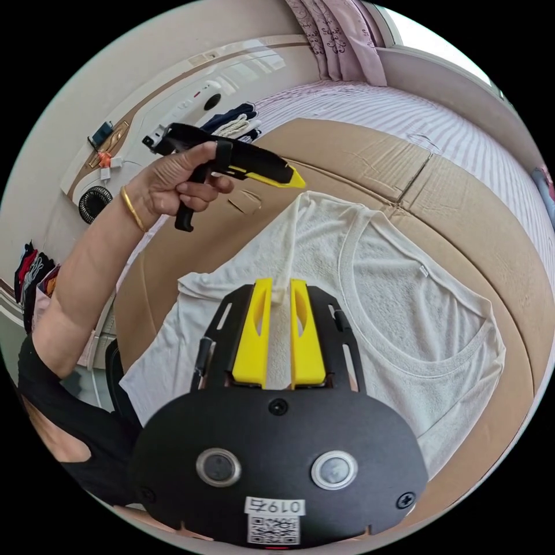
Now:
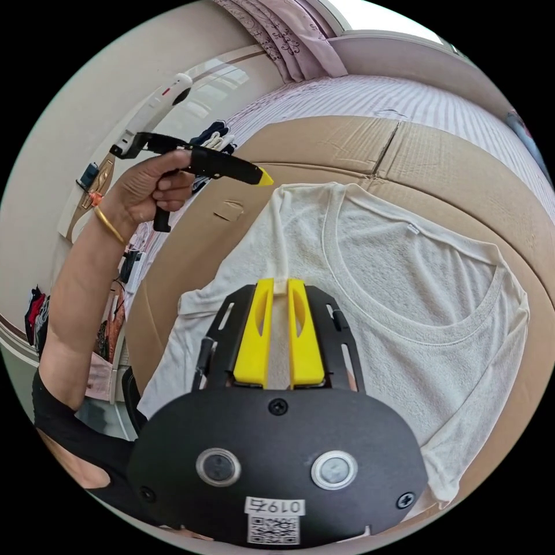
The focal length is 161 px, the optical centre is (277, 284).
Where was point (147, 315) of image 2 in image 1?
[140, 291]
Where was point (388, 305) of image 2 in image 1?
[386, 335]
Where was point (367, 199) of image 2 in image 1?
[389, 229]
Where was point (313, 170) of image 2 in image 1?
[339, 182]
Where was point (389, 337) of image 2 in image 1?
[381, 362]
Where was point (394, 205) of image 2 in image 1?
[411, 242]
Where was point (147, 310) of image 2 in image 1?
[142, 287]
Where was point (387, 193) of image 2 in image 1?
[407, 226]
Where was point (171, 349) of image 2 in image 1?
[165, 334]
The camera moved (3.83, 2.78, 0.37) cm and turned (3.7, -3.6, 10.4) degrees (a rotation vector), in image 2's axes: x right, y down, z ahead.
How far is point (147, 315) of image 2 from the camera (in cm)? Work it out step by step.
Match in image 1: (140, 291)
Lens distortion: too large to triangulate
Estimated depth ≈ 47.9 cm
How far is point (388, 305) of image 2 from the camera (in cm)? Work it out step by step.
Match in image 1: (386, 335)
Lens distortion: too large to triangulate
Estimated depth ≈ 17.8 cm
